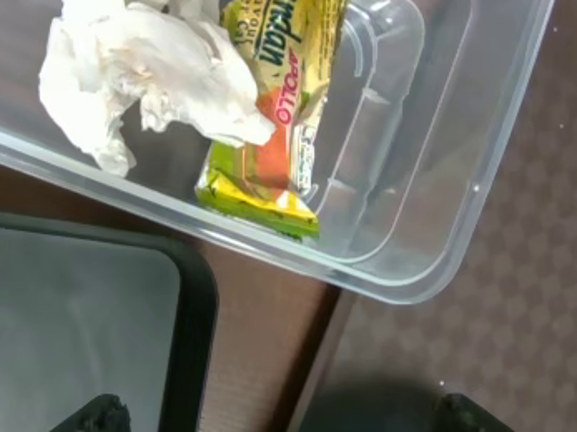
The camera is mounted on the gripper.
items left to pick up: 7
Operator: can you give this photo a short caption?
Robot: snack wrapper and crumpled tissue in a clear bin
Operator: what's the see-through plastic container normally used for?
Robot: storing or holding things
Operator: Depth of the crumpled tissue at pixel [140, 55] from the viewer? Report lengths in inches. Tell me briefly.
Robot: 7.3 inches.
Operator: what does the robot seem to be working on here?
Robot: probably clearing trash into a container
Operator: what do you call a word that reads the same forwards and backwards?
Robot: it's called a palindrome.
Operator: Could you estimate how far the spot at [288, 402] is from the camera? Report lengths in inches. Tell me briefly.
Robot: Around 10.2 inches.
Operator: From the camera, how far is the green-yellow wrapper at pixel [281, 82]? Report lengths in inches. Tell me briefly.
Robot: Roughly 9.0 inches from the viewpoint.
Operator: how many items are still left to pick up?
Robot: 7 items
Operator: need distance the crumpled tissue at pixel [140, 55] to the green-yellow wrapper at pixel [281, 82]
Report lengths in inches. Tell me briefly.
Robot: Around 2.5 inches, point to point.
